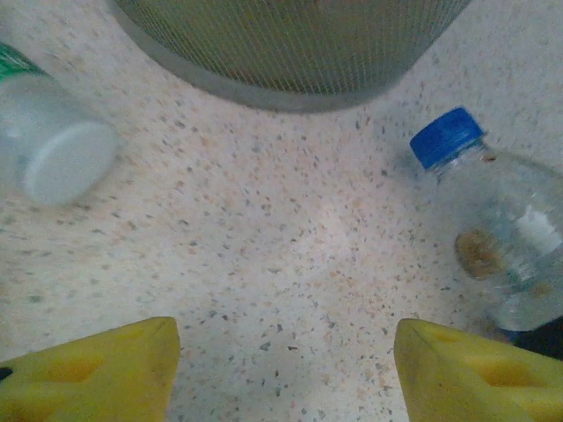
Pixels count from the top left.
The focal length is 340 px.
Sideways move to line up with the white-capped bottle at <53, 149>, please. (Unit: millimetres) Leave out the unit. Positive means right. -76
Give me the range from the camera to the white-capped bottle at <53, 149>. (Unit: millimetres) Leave out the unit. 110
In the gripper's own frame, what's the up/down move from the current aim to the white-capped bottle at <53, 149> (millimetres)? Leave out the unit. Count down as positive. -40
